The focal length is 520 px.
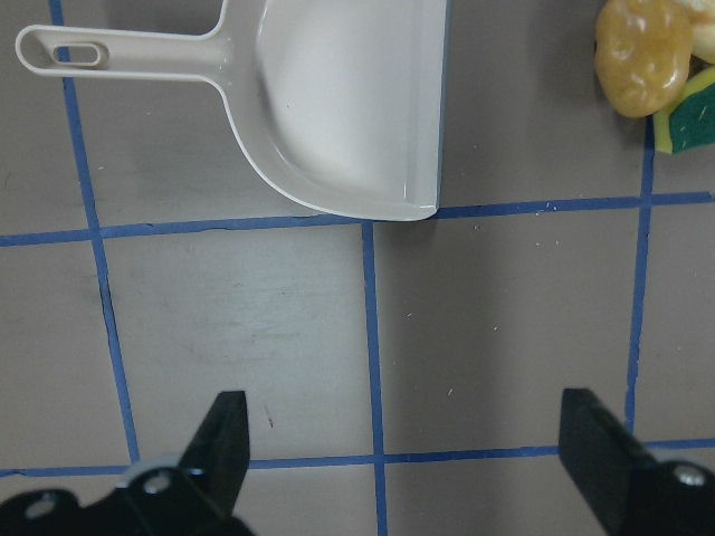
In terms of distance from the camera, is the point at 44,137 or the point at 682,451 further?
the point at 682,451

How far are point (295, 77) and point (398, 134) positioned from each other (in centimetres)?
9.5

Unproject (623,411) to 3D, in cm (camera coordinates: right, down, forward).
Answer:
(24.4, 13.8, 49.4)

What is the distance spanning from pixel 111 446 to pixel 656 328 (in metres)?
0.530

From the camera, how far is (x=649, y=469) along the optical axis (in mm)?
103

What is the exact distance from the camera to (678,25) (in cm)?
36.5

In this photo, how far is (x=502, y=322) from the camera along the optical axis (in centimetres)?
47.5

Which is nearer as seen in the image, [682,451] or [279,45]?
[279,45]

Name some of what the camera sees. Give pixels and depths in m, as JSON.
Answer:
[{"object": "cream dustpan", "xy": [346, 101], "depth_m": 0.429}]

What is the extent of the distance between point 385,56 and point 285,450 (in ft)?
1.224

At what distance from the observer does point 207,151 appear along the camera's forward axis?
0.443 metres

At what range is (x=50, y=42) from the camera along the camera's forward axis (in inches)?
13.52

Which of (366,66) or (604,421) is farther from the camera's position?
(366,66)

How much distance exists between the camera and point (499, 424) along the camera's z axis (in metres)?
0.500

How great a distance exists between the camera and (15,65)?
0.429m

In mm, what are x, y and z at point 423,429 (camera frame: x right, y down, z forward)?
(55, 157, 503)

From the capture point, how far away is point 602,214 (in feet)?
1.478

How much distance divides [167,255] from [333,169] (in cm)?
16.8
